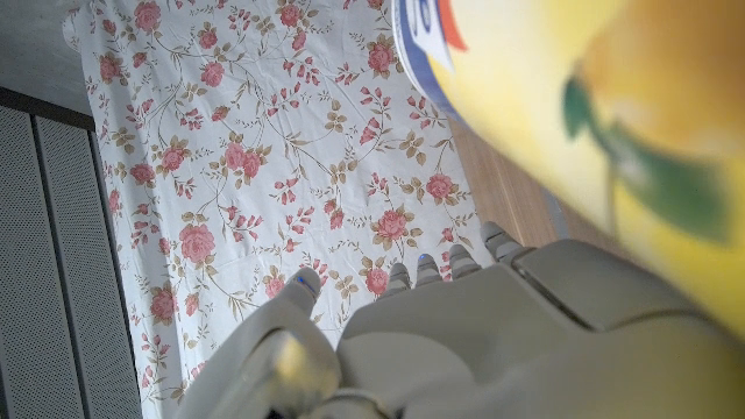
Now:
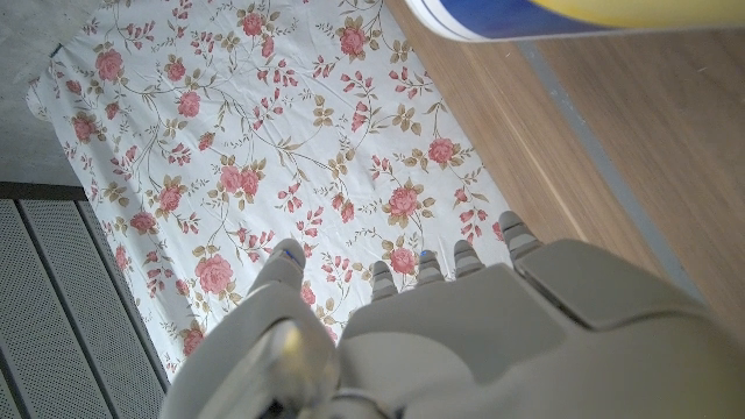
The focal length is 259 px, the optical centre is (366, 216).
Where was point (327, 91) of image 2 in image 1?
[345, 98]
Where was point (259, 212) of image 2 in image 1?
[253, 195]
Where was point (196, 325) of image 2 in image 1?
[168, 286]
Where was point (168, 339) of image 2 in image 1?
[138, 292]
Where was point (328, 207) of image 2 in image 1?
[319, 210]
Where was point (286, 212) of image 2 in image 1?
[279, 203]
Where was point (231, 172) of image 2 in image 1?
[236, 150]
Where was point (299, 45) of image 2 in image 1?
[329, 48]
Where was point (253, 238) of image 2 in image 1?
[241, 218]
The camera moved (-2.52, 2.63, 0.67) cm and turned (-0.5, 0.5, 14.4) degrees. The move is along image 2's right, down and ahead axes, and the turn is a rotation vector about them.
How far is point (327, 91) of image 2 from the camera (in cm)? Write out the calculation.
Match in image 1: (345, 98)
Lens distortion: small, but non-square pixels can throw off triangulation
Depth by eye ≈ 56.1 cm
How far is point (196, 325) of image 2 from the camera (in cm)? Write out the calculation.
Match in image 1: (168, 286)
Lens distortion: small, but non-square pixels can throw off triangulation
Depth by eye ≈ 61.9 cm
